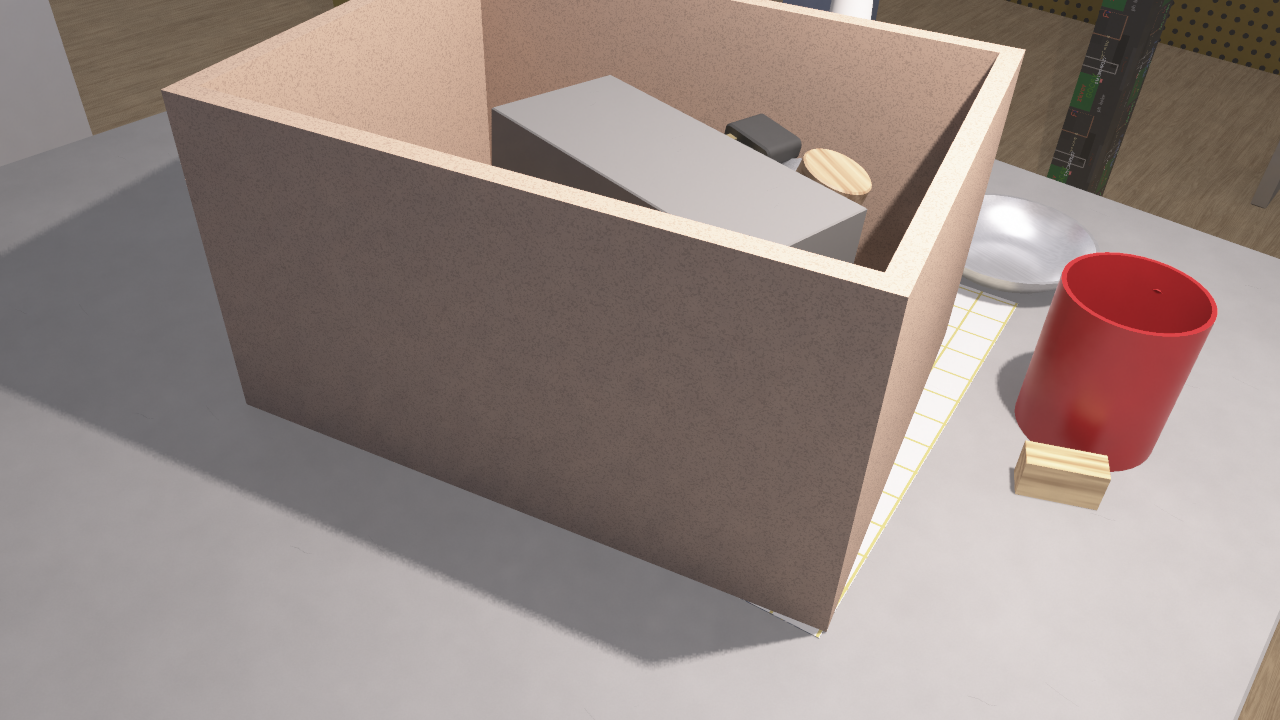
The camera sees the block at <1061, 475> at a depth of 0.616 metres.
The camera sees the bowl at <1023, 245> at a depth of 0.856 metres.
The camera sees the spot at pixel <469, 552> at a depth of 0.582 metres.
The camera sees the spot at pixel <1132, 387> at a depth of 0.609 metres.
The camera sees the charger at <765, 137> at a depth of 0.650 metres.
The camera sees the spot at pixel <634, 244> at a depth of 0.455 metres.
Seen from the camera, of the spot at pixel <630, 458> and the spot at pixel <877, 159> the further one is the spot at pixel <877, 159>.
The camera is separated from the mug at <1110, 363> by 0.605 metres.
